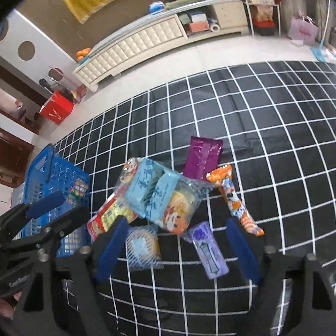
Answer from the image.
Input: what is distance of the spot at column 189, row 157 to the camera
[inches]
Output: about 9.9 inches
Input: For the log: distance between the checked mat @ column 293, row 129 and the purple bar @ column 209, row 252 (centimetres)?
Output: about 23.5 centimetres
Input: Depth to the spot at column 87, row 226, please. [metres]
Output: about 0.294 metres
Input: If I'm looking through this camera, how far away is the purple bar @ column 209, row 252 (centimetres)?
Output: about 17.9 centimetres
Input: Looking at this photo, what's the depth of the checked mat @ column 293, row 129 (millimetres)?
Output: about 197 millimetres
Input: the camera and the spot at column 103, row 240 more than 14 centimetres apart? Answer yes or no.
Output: no
